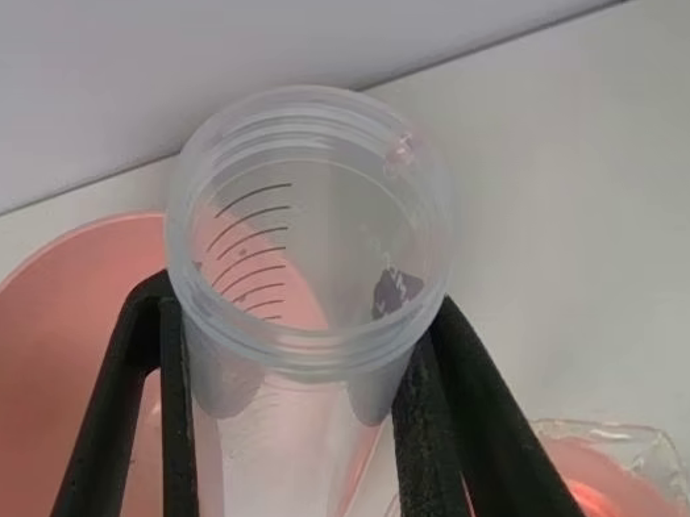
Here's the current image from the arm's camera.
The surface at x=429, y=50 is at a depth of 379 millimeters.
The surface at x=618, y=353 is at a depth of 328 millimeters.
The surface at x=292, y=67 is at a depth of 360 millimeters.
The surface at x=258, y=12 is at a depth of 322 millimeters.
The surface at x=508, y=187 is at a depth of 358 millimeters.
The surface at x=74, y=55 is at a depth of 313 millimeters.
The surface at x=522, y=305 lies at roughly 341 millimeters from the camera.
